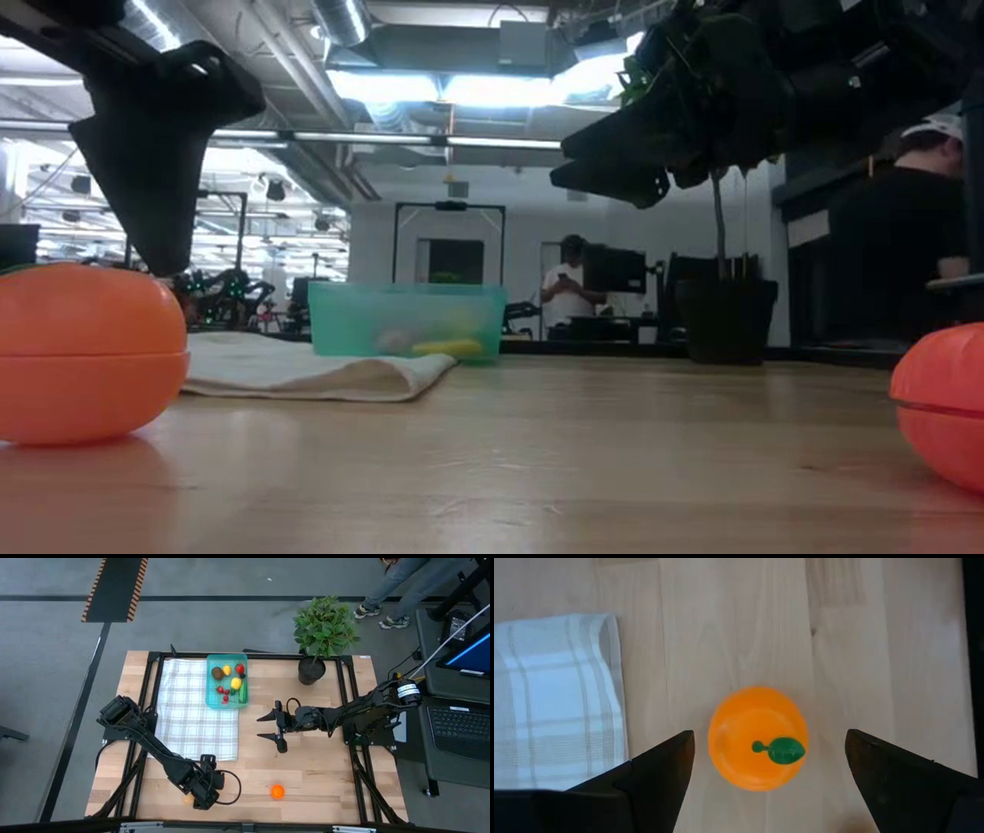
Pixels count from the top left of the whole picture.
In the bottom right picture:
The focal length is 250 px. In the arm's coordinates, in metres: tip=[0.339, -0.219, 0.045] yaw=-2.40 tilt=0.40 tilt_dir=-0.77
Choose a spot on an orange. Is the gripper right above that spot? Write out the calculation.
Orange: at (757, 737)
Spot straight below the gripper: (763, 741)
Gap right in the picture ≈ -0.003 m
Gap up in the picture ≈ 0.001 m
Picture right, in the arm's axes = (cos(yaw), sin(yaw)) = (cos(-2.40), sin(-2.40)) = (-0.737, -0.675)
Picture up, in the arm's axes = (-sin(yaw), cos(yaw)) = (0.675, -0.737)
Move = gap right · picture right + gap up · picture up = -0.003 · (-0.737, -0.675) + 0.001 · (0.675, -0.737) = (0.003, 0.001) m
New position = tip + move = (0.339, -0.219) + (0.003, 0.001) = (0.342, -0.218) m
Distance to move = √(0.003² + 0.001²) = 0.003 m
Lined up (within 0.02 m)? 0.003 < 0.02, so yes
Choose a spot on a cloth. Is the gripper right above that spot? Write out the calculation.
Cloth: at (556, 699)
Spot straight below the gripper: (763, 741)
Gap right in the picture ≈ -0.126 m
Gap up in the picture ≈ 0.021 m
Picture right, in the arm's axes = (cos(yaw), sin(yaw)) = (cos(-2.40), sin(-2.40)) = (-0.737, -0.675)
Picture up, in the arm's axes = (-sin(yaw), cos(yaw)) = (0.675, -0.737)
Move = gap right · picture right + gap up · picture up = -0.126 · (-0.737, -0.675) + 0.021 · (0.675, -0.737) = (0.107, 0.070) m
New position = tip + move = (0.339, -0.219) + (0.107, 0.070) = (0.446, -0.149) m
Distance to move = √(0.107² + 0.070²) = 0.128 m
Lined up (within 0.02 m)? 0.128 ≥ 0.02, so no
